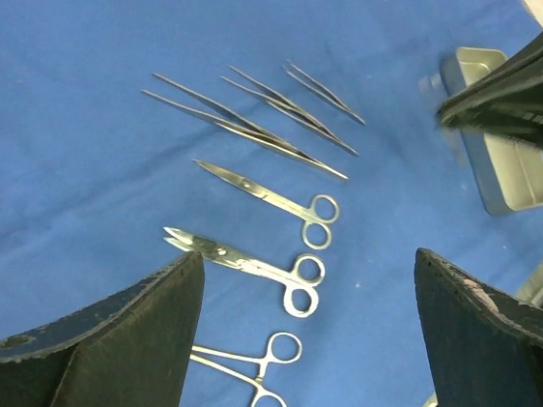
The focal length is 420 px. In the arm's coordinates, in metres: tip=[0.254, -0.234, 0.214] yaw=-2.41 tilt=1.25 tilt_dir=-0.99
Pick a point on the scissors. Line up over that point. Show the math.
Scissors: at (256, 381)
Going straight down, the gripper lands at: (211, 308)
Gap right in the picture ≈ 0.038 m
Gap up in the picture ≈ -0.053 m
Picture right, in the arm's axes = (cos(yaw), sin(yaw)) = (cos(-2.41), sin(-2.41)) = (-0.744, -0.668)
Picture up, in the arm's axes = (-sin(yaw), cos(yaw)) = (0.668, -0.744)
Move = gap right * picture right + gap up * picture up = 0.038 * (-0.744, -0.668) + (-0.053) * (0.668, -0.744) = (-0.064, 0.014) m
New position = tip + move = (0.254, -0.234) + (-0.064, 0.014) = (0.190, -0.220) m
Length of the move = sqrt((-0.064)^2 + 0.014^2) = 0.066 m
Lined up before moving (within 0.02 m)? 0.066 >= 0.02, so no
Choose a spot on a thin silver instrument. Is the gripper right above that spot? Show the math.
Thin silver instrument: at (307, 214)
Going straight down, the gripper lands at: (211, 308)
Gap right in the picture ≈ 0.080 m
Gap up in the picture ≈ 0.084 m
Picture right, in the arm's axes = (cos(yaw), sin(yaw)) = (cos(-2.41), sin(-2.41)) = (-0.744, -0.668)
Picture up, in the arm's axes = (-sin(yaw), cos(yaw)) = (0.668, -0.744)
Move = gap right * picture right + gap up * picture up = 0.080 * (-0.744, -0.668) + 0.084 * (0.668, -0.744) = (-0.003, -0.116) m
New position = tip + move = (0.254, -0.234) + (-0.003, -0.116) = (0.251, -0.350) m
Length of the move = sqrt((-0.003)^2 + (-0.116)^2) = 0.116 m
Lined up (within 0.02 m)? 0.116 >= 0.02, so no
